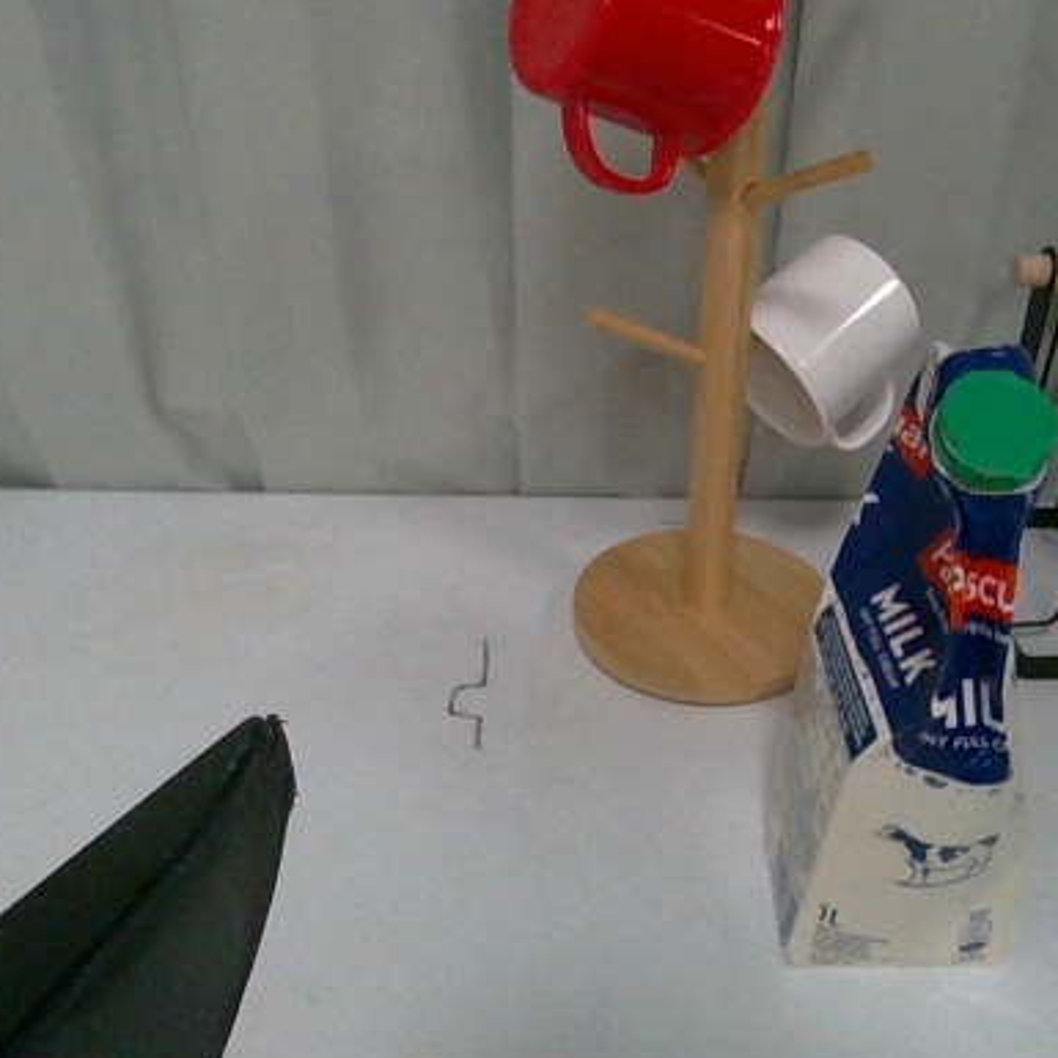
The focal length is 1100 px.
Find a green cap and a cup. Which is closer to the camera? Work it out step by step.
Green cap: at (998, 424), depth ≈ 28.2 cm
Cup: at (647, 20), depth ≈ 35.3 cm
Compare the depths: 28.2 < 35.3
Closer to the camera: green cap
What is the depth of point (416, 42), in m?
0.478
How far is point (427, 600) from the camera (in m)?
0.553
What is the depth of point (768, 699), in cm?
49.2
